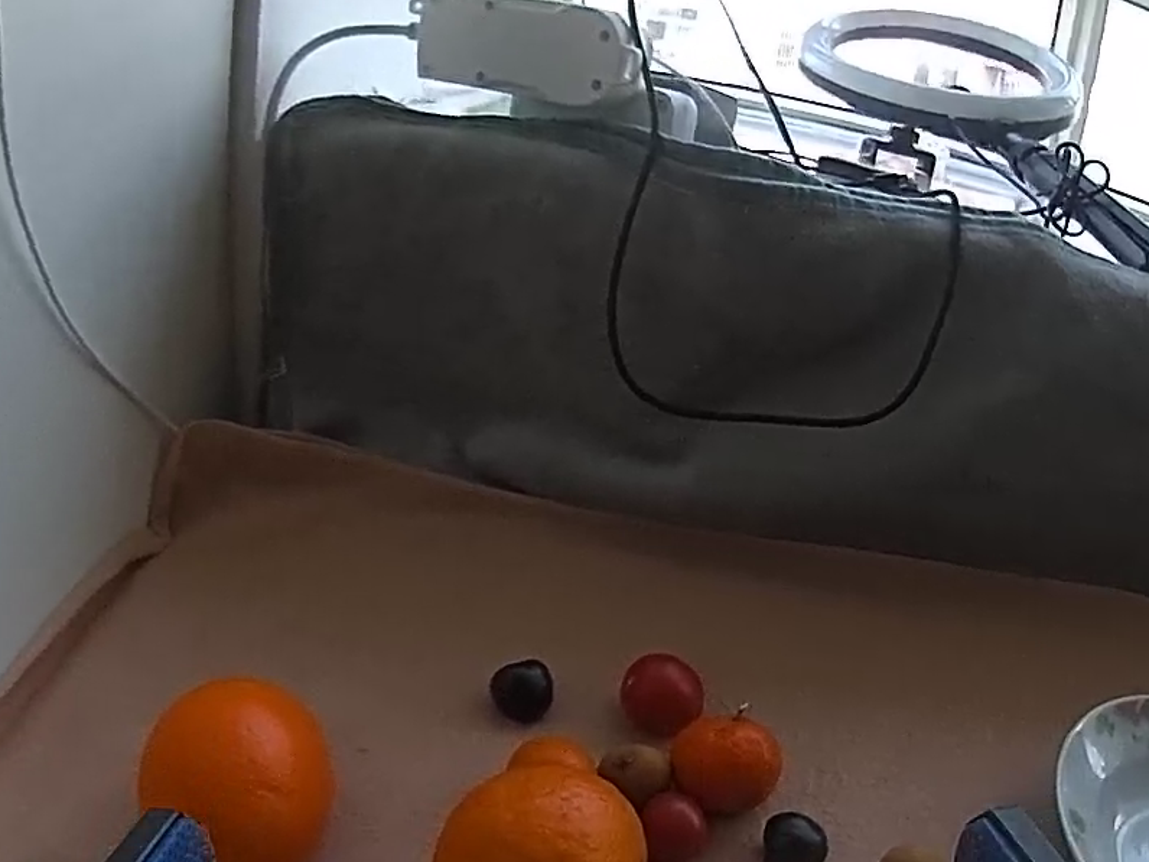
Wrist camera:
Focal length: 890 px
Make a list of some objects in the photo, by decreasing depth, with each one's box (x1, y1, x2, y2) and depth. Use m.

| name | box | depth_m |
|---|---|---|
| white ring light | [798, 9, 1078, 139] | 0.568 |
| dark blueberry | [489, 658, 554, 725] | 0.348 |
| red cherry tomato | [619, 653, 704, 738] | 0.347 |
| orange fruit | [670, 709, 784, 816] | 0.309 |

